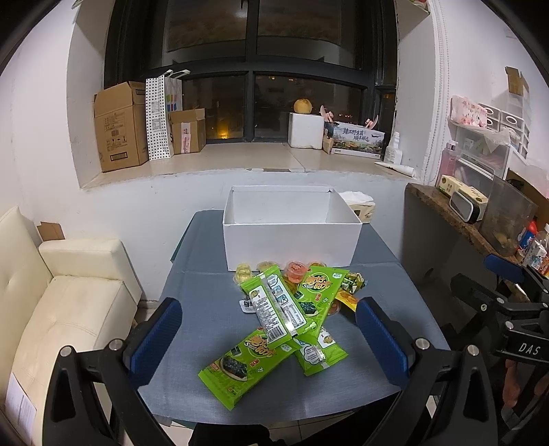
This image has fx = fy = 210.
Is it point [347, 119] or point [276, 226] that's closer to the camera?
point [276, 226]

Is it point [230, 370] or point [321, 101] that's closer to the camera?
point [230, 370]

Is it point [387, 86] or point [305, 233] that's closer to the camera?
point [305, 233]

